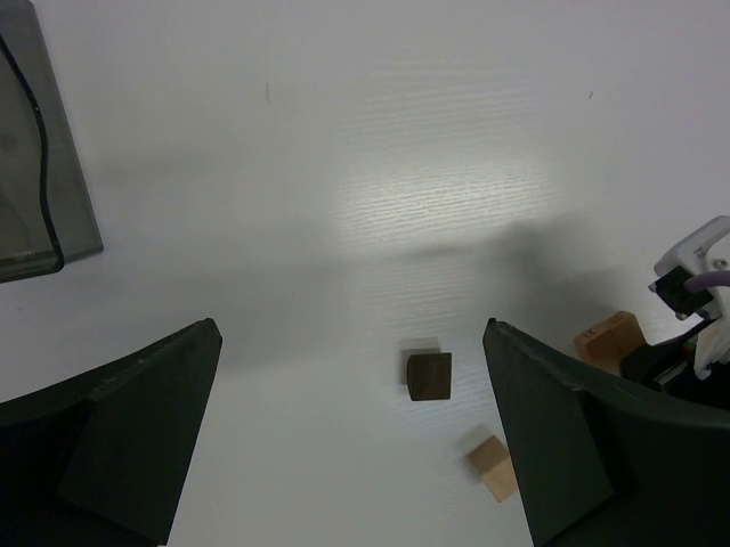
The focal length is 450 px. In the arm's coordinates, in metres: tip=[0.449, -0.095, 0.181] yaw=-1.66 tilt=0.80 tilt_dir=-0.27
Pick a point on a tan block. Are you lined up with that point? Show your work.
Tan block: pixel (491, 468)
Spot straight below the gripper: (316, 280)
Offset right in the picture ≈ 0.126 m
Offset up in the picture ≈ -0.145 m
Picture right, in the arm's axes = (cos(yaw), sin(yaw)) = (cos(-1.66), sin(-1.66)) = (-0.089, -0.996)
Picture up, in the arm's axes = (-sin(yaw), cos(yaw)) = (0.996, -0.089)
Move = offset right × picture right + offset up × picture up = 0.126 × (-0.089, -0.996) + (-0.145) × (0.996, -0.089) = (-0.156, -0.113) m
Target = tip + move = (0.449, -0.095) + (-0.156, -0.113) = (0.293, -0.208) m
Length of the move = √((-0.156)² + (-0.113)²) = 0.193 m
Lined up (within 0.02 m)? 0.193 ≥ 0.02, so no
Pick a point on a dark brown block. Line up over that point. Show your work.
Dark brown block: pixel (429, 375)
Spot straight below the gripper: (316, 280)
Offset right in the picture ≈ 0.080 m
Offset up in the picture ≈ -0.070 m
Picture right, in the arm's axes = (cos(yaw), sin(yaw)) = (cos(-1.66), sin(-1.66)) = (-0.089, -0.996)
Picture up, in the arm's axes = (-sin(yaw), cos(yaw)) = (0.996, -0.089)
Move = offset right × picture right + offset up × picture up = 0.080 × (-0.089, -0.996) + (-0.070) × (0.996, -0.089) = (-0.077, -0.073) m
Target = tip + move = (0.449, -0.095) + (-0.077, -0.073) = (0.372, -0.168) m
Length of the move = √((-0.077)² + (-0.073)²) = 0.106 m
Lined up already (within 0.02 m)? 0.106 ≥ 0.02, so no
